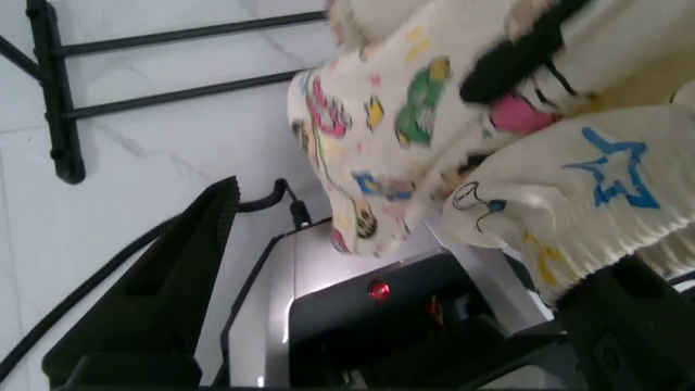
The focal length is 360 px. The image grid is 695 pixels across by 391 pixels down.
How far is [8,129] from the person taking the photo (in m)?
0.69

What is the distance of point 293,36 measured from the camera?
841 millimetres

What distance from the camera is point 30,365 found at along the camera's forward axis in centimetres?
60.6

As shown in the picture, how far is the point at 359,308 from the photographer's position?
1.640 ft

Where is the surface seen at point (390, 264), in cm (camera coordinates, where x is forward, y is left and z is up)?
(51.5, -6.5, -9.7)

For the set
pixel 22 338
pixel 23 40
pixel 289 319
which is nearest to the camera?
pixel 289 319

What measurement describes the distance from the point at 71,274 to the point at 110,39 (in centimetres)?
50.3

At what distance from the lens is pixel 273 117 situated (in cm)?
79.3

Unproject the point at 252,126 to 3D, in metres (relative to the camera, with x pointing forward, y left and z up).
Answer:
(0.780, 0.208, 0.159)

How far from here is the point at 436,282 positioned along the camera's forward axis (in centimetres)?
53.1

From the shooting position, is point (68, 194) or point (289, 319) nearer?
point (289, 319)

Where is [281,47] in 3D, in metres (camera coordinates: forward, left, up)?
(0.831, 0.152, 0.359)

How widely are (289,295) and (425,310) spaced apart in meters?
0.20

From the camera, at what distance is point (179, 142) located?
0.74 metres

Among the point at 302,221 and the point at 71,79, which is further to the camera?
the point at 71,79

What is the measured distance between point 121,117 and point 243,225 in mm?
345

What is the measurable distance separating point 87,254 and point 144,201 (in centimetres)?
14.1

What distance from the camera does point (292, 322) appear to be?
477mm

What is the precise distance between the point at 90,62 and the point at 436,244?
0.80 m

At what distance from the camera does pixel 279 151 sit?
781mm

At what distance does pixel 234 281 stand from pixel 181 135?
33.1 cm

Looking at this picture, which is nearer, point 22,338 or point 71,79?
point 22,338

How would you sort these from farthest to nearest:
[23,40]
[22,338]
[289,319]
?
[23,40]
[22,338]
[289,319]
